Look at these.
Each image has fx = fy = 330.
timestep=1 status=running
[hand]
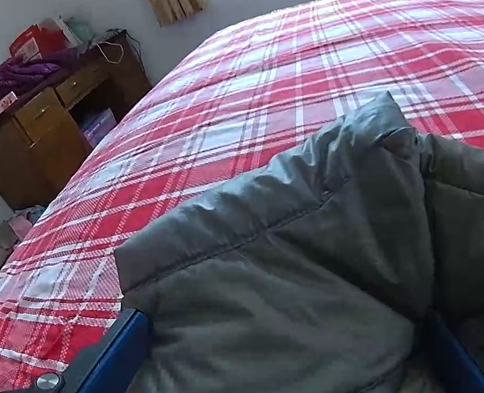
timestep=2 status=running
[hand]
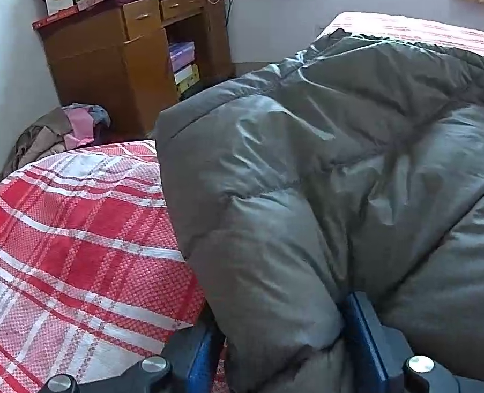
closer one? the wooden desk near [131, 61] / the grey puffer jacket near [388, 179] The grey puffer jacket.
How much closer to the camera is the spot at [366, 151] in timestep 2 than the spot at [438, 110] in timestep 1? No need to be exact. 96 millimetres.
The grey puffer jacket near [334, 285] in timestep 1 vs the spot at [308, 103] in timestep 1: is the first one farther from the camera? Nope.
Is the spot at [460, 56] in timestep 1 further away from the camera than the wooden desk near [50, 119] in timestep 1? Nope.
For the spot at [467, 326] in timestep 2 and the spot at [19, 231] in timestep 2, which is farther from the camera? The spot at [19, 231] in timestep 2.
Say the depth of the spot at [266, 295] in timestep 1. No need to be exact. Roughly 98 millimetres.
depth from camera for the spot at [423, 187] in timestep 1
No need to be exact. Roughly 92 millimetres.
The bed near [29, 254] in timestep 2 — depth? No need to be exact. Roughly 223 millimetres.
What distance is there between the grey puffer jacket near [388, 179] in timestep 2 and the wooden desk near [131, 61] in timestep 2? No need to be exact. Roughly 1439 millimetres.
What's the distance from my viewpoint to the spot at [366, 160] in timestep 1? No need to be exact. Roughly 96 millimetres.
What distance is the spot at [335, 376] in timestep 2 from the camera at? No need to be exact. Roughly 83 millimetres.
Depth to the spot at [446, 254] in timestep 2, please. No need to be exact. Roughly 102 millimetres.
